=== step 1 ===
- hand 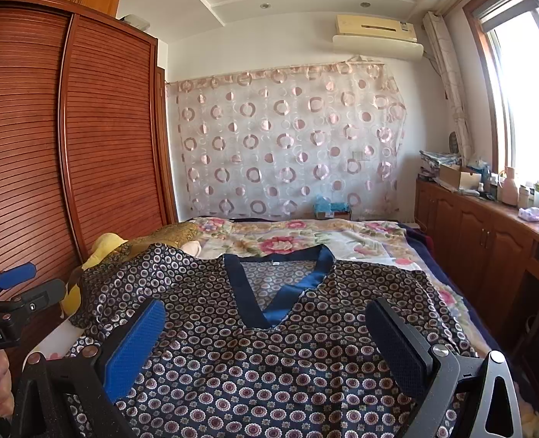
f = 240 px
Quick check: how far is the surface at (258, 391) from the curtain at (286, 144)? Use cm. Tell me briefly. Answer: The distance is about 203 cm.
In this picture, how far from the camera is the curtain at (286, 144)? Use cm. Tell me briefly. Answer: Looks like 203 cm.
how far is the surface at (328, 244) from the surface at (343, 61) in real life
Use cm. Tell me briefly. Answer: 168 cm
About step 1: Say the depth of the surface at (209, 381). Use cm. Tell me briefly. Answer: Close to 18 cm.
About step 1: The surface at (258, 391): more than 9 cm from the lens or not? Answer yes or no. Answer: Yes.
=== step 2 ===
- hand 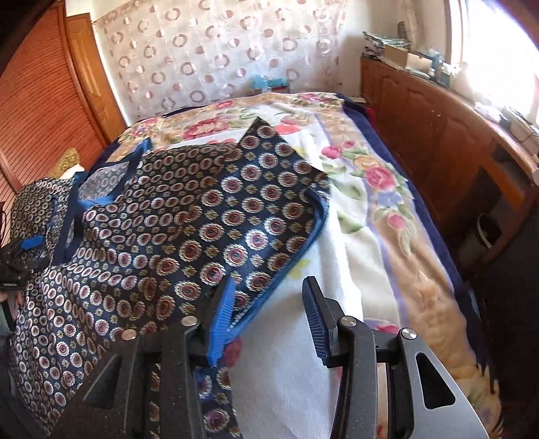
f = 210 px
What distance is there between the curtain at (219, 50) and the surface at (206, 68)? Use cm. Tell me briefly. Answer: That's roughly 20 cm.
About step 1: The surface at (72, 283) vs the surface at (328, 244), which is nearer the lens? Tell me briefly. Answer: The surface at (72, 283) is closer.
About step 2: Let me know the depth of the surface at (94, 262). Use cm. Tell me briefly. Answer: I'd say 16 cm.
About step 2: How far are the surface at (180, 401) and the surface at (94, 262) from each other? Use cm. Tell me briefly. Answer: They're about 20 cm apart.
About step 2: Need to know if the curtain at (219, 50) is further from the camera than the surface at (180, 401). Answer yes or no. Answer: Yes.
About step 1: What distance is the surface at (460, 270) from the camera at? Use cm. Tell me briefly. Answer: It's roughly 121 cm from the lens.
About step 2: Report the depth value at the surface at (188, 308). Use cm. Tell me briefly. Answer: Its depth is about 13 cm.
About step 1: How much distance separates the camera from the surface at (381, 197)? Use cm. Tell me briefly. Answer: Roughly 199 cm.
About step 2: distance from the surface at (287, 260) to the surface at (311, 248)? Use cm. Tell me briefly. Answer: Best guess: 2 cm.
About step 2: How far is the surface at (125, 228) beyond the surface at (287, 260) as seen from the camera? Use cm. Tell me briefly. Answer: Around 4 cm, I think.
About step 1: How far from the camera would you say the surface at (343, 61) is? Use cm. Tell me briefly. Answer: I'd say 176 cm.
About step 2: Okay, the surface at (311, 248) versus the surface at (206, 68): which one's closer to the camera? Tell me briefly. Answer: Looks like the surface at (311, 248).
